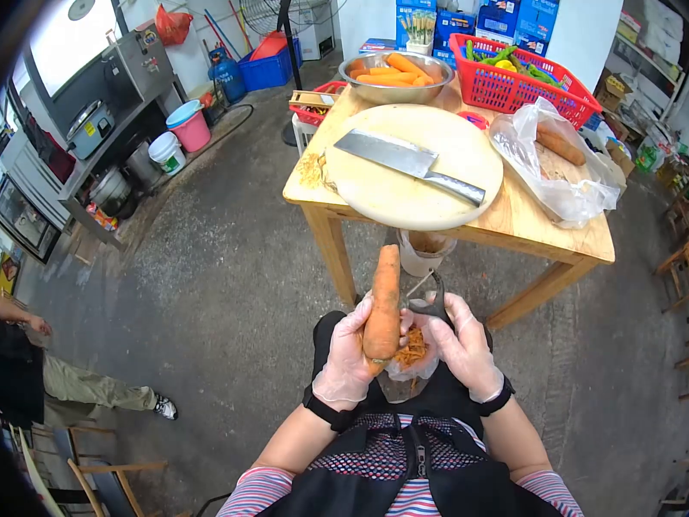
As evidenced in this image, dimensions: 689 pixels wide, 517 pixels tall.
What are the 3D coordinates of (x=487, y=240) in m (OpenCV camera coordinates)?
(0.307, -0.041, 0.513)

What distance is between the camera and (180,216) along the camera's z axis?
1.404 m

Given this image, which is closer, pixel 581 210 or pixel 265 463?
pixel 265 463

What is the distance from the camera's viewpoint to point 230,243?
134.2cm

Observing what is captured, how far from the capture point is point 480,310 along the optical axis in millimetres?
1137

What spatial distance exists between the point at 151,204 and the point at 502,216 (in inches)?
78.92

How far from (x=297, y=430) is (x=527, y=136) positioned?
67.2 cm

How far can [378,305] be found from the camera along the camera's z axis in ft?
1.102

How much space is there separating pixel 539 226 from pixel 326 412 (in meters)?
0.510

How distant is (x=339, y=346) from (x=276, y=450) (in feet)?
0.577

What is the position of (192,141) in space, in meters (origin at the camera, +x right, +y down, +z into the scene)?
(-1.163, -0.872, 1.623)

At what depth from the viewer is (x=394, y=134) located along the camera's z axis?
0.521 m

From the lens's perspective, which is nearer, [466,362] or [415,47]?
[466,362]

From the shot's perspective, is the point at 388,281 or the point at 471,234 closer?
the point at 388,281

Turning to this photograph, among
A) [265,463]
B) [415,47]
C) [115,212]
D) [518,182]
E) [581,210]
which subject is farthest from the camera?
[115,212]

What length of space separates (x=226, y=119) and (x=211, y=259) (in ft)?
4.481

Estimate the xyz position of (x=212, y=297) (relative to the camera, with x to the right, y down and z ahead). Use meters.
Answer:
(-0.659, 0.188, 1.194)

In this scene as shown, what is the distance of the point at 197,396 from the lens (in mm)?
913

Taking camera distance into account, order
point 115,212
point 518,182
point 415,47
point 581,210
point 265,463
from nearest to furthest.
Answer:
point 265,463 < point 581,210 < point 518,182 < point 415,47 < point 115,212

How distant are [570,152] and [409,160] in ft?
1.609

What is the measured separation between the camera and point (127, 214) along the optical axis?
127.6 cm

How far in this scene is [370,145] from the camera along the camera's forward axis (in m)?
0.510

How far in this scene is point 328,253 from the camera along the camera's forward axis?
0.747 metres
